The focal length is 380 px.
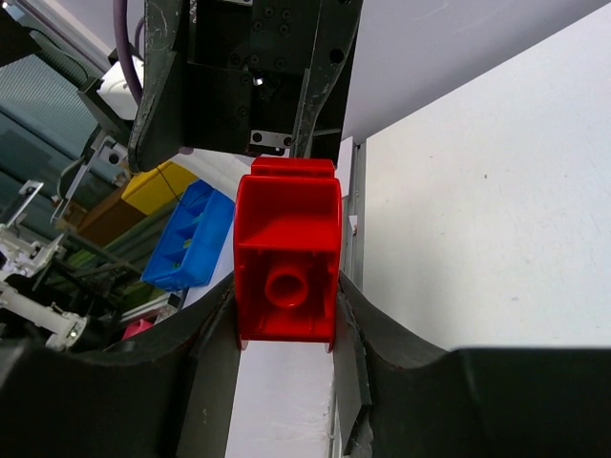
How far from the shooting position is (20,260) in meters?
2.233

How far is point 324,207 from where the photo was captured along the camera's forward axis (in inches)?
4.71

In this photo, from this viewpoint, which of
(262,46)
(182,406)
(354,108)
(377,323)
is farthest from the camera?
(354,108)

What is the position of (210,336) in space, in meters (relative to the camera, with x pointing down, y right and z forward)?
(0.023, -0.021, 0.083)

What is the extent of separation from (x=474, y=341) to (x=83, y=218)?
5.084 metres

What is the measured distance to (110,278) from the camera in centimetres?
315.7

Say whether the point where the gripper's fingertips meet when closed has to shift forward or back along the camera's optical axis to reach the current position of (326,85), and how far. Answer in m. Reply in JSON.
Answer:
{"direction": "forward", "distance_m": 0.035}

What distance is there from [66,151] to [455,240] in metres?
4.230

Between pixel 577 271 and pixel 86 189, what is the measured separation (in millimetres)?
5097

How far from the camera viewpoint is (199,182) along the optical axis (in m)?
1.109

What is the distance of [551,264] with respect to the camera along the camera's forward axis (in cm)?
40.8

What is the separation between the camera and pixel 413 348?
0.239 ft

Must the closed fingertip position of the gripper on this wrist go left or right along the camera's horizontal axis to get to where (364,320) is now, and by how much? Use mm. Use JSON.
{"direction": "right", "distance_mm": 21}

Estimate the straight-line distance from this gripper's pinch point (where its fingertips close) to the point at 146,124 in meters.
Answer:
0.092

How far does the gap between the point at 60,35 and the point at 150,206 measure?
11.442 feet

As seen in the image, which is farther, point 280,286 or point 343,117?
point 343,117

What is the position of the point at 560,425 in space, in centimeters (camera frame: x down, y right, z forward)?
(1.5, 2.1, 3.0)

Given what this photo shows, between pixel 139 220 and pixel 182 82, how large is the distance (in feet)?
14.404

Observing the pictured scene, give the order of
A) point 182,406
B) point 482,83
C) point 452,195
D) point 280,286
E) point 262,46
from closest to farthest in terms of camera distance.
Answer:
point 182,406, point 280,286, point 262,46, point 452,195, point 482,83

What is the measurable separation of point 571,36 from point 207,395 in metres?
0.749

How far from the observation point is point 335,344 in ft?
0.383

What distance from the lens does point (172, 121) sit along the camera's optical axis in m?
0.192

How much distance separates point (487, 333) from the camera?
1.350ft

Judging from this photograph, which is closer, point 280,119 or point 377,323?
point 377,323

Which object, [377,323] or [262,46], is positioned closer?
[377,323]

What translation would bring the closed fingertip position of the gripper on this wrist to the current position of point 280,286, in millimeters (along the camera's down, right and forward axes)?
(0, -2, -30)

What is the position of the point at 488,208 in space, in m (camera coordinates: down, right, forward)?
(-0.035, 0.247, 0.503)
